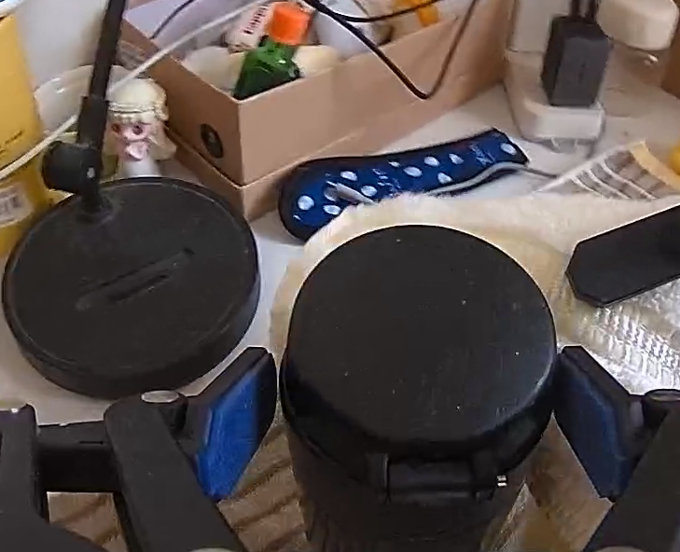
camera-to-spot at <207, 64> distance	42.6 cm
the spot at <436, 437> or the spot at <362, 255> in front	The spot at <436, 437>
depth of the spot at <474, 182>	47.6 cm
distance the spot at <474, 182> to the spot at <362, 255>	35.7 cm
